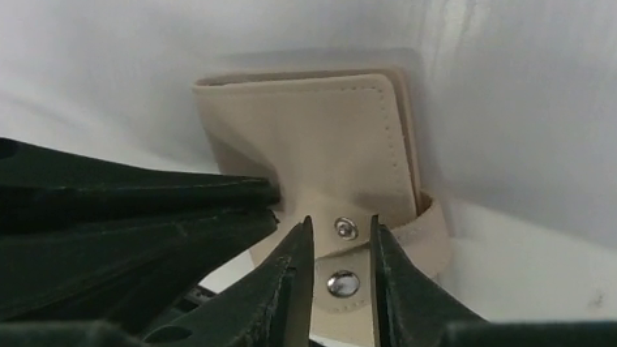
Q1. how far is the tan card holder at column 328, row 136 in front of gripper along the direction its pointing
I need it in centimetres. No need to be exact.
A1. 3 cm.

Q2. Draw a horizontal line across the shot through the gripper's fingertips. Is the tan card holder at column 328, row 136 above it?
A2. Yes.

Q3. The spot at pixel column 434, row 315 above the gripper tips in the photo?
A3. No.

